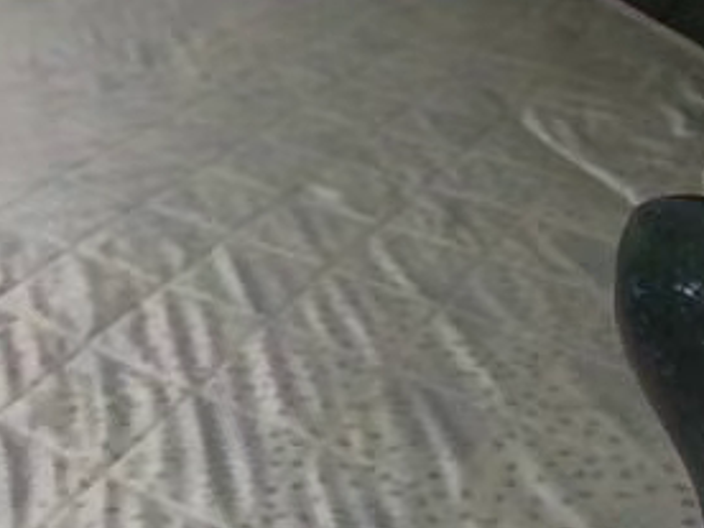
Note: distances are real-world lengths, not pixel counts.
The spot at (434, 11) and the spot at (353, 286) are 69 cm apart.
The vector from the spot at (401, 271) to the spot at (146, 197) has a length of 24 cm.
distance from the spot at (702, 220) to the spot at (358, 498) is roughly 57 cm
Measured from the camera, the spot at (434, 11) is 142 cm away.
